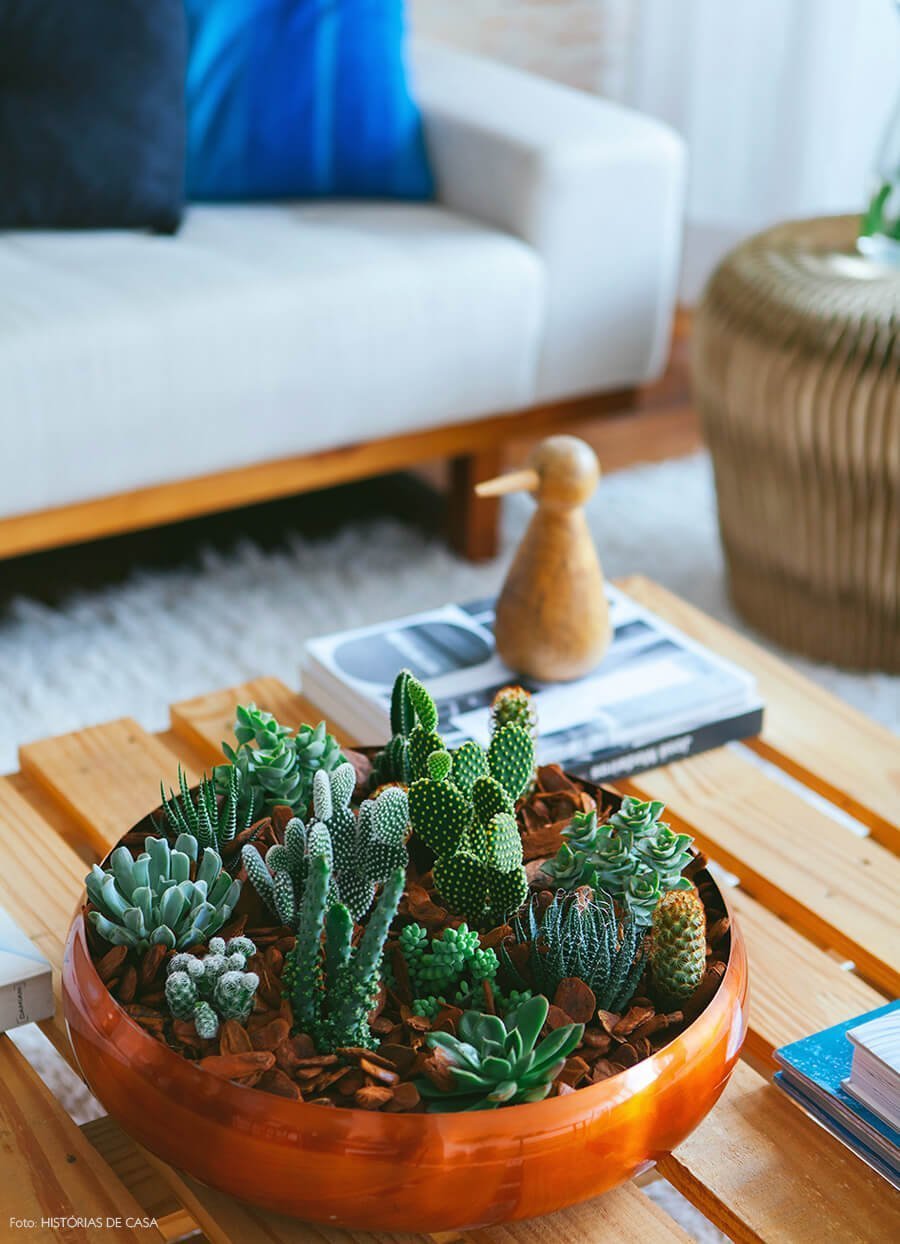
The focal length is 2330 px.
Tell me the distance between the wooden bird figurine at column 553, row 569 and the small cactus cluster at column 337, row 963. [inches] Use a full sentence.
The 3D distance between the wooden bird figurine at column 553, row 569 and the small cactus cluster at column 337, row 963 comes to 22.0 inches.
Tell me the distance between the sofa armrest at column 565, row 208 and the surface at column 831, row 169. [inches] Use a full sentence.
The 3D distance between the sofa armrest at column 565, row 208 and the surface at column 831, row 169 comes to 46.2 inches.
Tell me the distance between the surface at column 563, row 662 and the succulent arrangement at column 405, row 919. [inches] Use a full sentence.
The 3D distance between the surface at column 563, row 662 and the succulent arrangement at column 405, row 919 comes to 16.8 inches.
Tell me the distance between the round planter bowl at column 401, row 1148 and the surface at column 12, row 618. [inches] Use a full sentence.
The 3D distance between the round planter bowl at column 401, row 1148 and the surface at column 12, row 618 comes to 60.1 inches.
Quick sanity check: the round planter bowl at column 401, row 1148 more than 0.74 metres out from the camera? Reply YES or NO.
YES
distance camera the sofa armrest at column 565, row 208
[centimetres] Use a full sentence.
Looking through the camera, the sofa armrest at column 565, row 208 is about 272.3 centimetres away.
